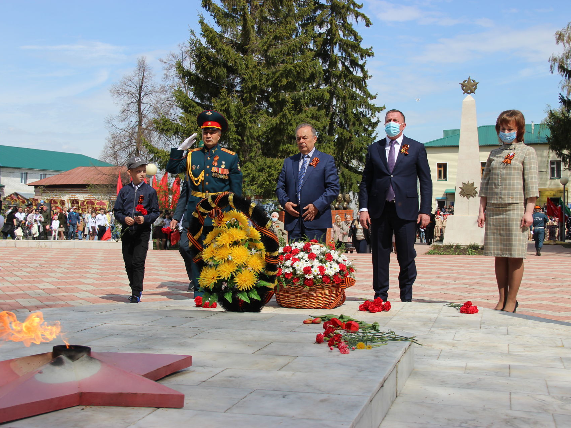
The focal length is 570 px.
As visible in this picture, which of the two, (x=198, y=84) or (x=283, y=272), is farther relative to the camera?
(x=198, y=84)

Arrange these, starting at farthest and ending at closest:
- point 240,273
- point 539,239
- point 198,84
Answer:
point 198,84 > point 539,239 > point 240,273

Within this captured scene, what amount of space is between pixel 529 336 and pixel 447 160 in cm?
5745

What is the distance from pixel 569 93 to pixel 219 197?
3364 centimetres

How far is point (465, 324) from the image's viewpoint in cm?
486

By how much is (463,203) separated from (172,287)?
1505 centimetres

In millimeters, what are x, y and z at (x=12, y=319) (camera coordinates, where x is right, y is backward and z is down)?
(-1409, -2966, 542)

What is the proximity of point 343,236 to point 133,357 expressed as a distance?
1614 cm

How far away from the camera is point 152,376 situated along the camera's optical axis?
110 inches

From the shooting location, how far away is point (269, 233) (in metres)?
5.25

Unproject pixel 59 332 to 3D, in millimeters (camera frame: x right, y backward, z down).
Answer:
(-1197, -3041, 626)

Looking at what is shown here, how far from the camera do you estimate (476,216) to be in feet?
68.8

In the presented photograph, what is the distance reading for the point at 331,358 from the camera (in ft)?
10.9

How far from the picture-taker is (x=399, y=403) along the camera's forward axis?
2.99 m

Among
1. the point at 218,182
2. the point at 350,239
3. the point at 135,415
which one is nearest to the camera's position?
the point at 135,415

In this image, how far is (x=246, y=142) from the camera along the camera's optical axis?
26.6 metres

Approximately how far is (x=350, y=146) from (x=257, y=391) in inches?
1220

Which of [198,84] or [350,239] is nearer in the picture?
[350,239]

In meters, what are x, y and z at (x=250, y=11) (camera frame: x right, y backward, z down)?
(-1.69, -27.20, -9.65)

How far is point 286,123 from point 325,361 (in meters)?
23.6

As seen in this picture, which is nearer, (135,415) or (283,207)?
(135,415)

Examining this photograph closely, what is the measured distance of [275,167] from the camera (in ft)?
85.1

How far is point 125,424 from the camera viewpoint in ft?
7.29
